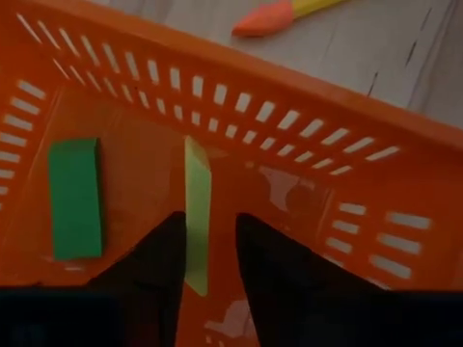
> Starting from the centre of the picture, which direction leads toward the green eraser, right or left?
left
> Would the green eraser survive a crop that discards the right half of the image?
yes
